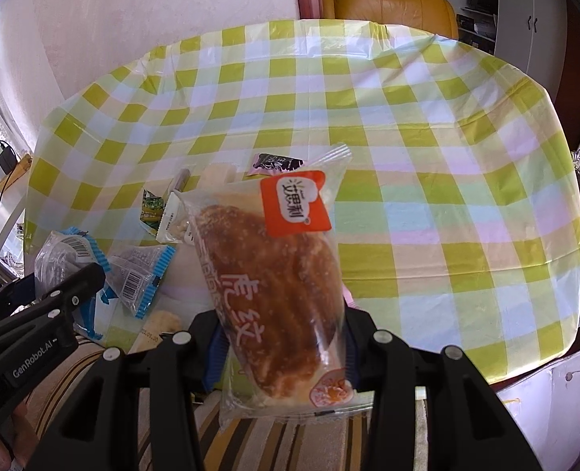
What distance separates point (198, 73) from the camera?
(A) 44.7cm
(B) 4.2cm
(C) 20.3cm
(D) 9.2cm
A
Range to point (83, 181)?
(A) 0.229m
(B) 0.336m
B
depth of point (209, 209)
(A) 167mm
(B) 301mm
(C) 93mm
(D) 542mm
C
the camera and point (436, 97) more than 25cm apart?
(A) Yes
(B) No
A
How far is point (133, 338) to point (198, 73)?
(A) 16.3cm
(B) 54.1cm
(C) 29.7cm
B
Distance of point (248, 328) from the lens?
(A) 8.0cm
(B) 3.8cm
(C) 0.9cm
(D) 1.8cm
A
